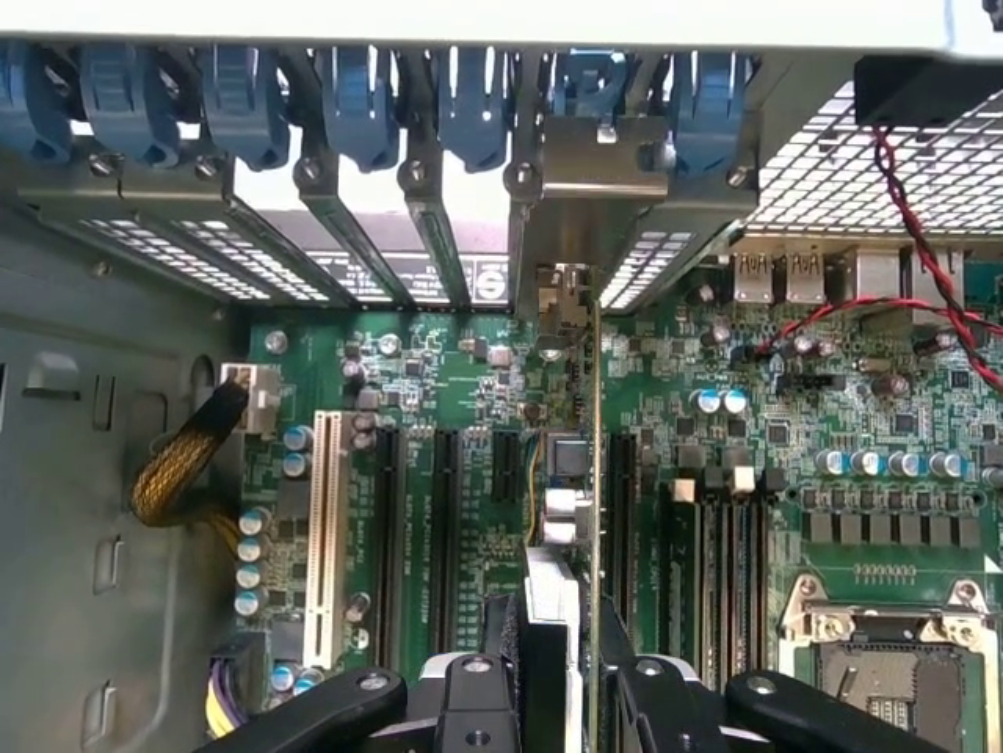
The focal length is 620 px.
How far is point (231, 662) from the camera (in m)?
0.194
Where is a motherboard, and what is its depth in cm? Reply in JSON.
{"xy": [456, 378], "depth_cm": 22.6}
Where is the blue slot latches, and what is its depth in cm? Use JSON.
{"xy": [362, 110], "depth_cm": 10.4}
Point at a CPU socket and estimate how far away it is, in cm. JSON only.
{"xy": [886, 667], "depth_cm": 21.3}
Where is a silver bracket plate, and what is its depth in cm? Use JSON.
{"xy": [583, 174], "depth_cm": 11.5}
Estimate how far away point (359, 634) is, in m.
0.217
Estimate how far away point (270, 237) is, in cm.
14.7
